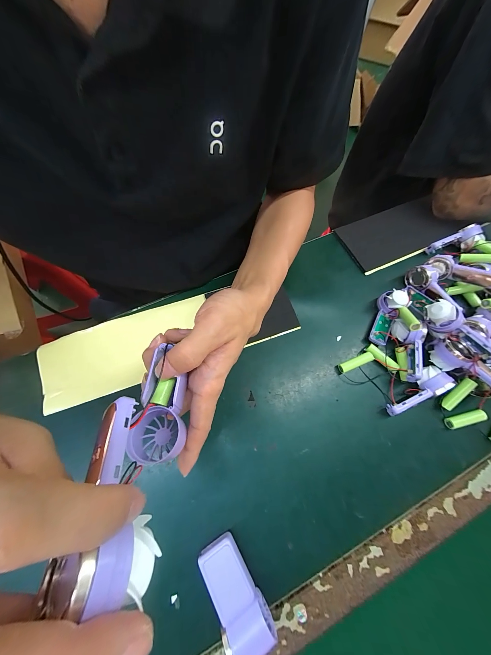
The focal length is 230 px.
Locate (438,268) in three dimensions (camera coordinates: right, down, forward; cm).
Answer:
(32.5, -10.0, 38.2)

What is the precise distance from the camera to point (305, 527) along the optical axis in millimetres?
265

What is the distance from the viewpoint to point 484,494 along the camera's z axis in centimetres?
28.4

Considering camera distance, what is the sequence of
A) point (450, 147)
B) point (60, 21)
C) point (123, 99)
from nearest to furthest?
1. point (60, 21)
2. point (123, 99)
3. point (450, 147)

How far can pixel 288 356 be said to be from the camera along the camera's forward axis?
0.336 metres

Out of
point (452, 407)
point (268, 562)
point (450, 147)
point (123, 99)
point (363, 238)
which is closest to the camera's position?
point (123, 99)

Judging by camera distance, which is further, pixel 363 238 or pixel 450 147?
pixel 363 238

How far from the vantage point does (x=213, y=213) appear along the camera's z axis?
0.923 ft

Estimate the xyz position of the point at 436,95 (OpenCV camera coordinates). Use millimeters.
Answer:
(289, -351, 342)

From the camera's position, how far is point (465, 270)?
0.381 m

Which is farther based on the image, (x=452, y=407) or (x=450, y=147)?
(x=450, y=147)

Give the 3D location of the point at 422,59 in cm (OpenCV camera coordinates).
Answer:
(29.8, -44.9, 38.1)

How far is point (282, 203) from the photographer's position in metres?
0.314

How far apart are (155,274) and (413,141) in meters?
0.480

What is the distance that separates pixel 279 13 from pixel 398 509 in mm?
483

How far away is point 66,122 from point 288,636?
504 millimetres

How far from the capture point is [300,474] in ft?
0.931

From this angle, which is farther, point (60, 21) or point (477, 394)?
point (477, 394)

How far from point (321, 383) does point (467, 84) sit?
468mm

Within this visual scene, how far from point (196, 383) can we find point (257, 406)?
0.149 m

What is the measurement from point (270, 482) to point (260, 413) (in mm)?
81

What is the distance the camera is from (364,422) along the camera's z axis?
314mm

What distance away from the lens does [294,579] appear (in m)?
0.251
